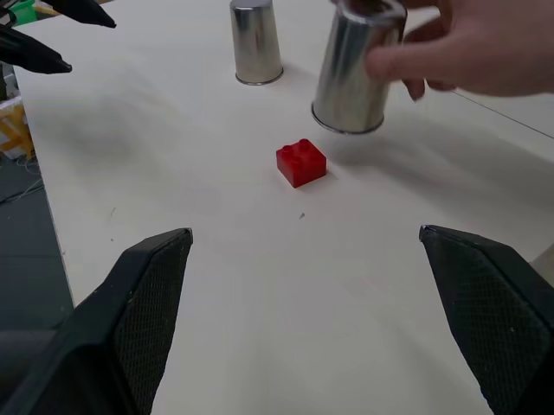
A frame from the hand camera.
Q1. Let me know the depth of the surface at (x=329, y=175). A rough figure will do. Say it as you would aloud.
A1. Twenty-nine centimetres

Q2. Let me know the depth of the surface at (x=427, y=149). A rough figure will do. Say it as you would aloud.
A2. Thirty centimetres

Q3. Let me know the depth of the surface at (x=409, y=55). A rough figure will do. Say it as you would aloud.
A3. Nineteen centimetres

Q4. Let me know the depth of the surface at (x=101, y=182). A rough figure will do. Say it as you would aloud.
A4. Thirty centimetres

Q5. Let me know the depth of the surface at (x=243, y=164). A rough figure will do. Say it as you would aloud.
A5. Thirty centimetres

